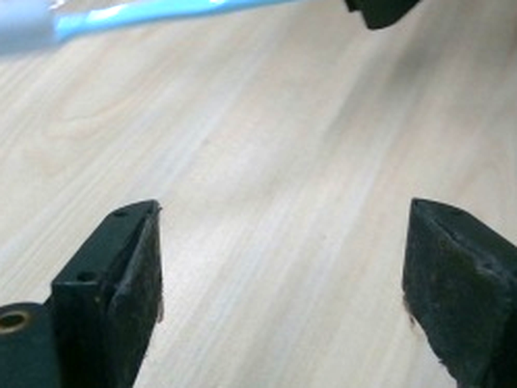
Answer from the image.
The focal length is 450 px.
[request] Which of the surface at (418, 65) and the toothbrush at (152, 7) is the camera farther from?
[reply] the surface at (418, 65)
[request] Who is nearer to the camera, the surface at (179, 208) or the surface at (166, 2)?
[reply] the surface at (166, 2)
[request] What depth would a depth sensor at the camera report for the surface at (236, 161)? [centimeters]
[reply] 21.5 cm
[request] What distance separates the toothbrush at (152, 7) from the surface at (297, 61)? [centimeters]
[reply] 11.4 cm
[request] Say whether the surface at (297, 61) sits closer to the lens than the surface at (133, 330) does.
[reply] no
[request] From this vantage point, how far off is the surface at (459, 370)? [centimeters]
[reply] 7.8 cm
